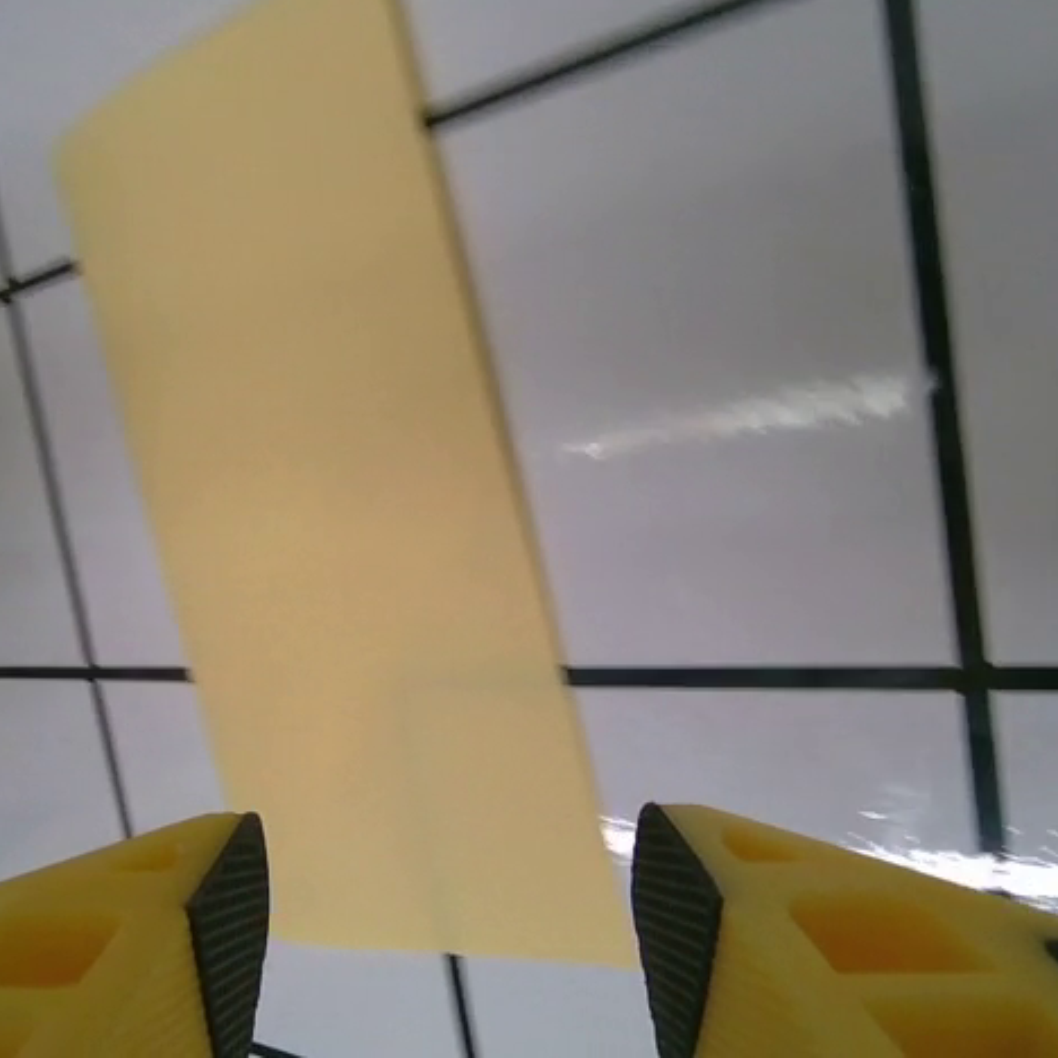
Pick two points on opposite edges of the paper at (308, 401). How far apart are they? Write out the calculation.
Real size ≈ 19.2 cm
Edge pixels: (214, 29), (446, 947)
Apparent size = sqrt((446 - 214)^2 + (947 - 29)^2) = 947 px
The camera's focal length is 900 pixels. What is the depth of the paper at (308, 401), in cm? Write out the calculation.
Depth = focal length * real size / apparent size = 900 * 19.2 / 947 = 18.2 cm
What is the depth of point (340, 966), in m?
0.205
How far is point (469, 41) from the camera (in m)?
0.148
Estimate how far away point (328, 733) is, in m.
0.193
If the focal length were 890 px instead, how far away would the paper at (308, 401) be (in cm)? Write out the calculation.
Depth = focal length * real size / apparent size = 890 * 19.2 / 947 = 18.0 cm
